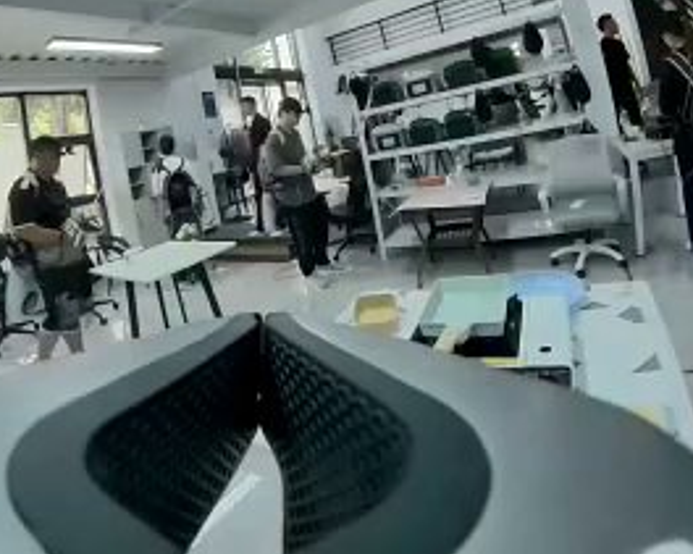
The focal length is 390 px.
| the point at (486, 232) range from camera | 3.46 metres. |
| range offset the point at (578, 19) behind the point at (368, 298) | 1.47 metres. |
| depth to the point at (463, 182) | 3.32 metres. |
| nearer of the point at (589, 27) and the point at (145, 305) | The point at (589, 27). |
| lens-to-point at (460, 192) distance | 3.07 metres. |
